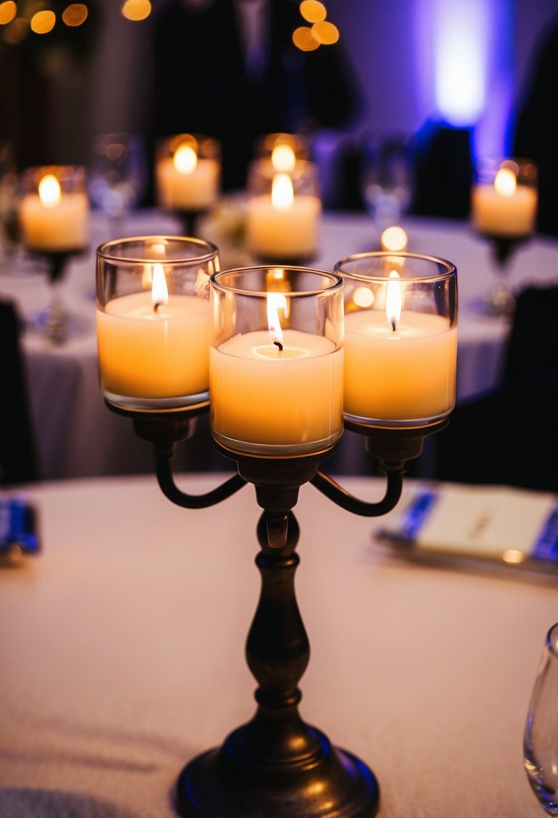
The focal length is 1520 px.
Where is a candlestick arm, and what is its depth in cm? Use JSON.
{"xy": [193, 498], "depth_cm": 86.1}
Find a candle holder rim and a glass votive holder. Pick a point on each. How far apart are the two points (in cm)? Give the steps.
Candle holder rim: at (285, 268), depth: about 79.6 cm
Glass votive holder: at (276, 360), depth: about 74.5 cm
Difference across the image: about 5.1 cm
Depth difference = 79.6 - 74.5 = 5.1 cm
Straight-line distance = sqrt(difference across the image^2 + depth difference^2) = sqrt(5.1^2 + 5.1^2) = 7.2 cm
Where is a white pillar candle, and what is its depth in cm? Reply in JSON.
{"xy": [154, 345], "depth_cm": 82.5}
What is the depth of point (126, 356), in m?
0.832
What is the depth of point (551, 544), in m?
1.085
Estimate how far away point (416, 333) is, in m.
0.823
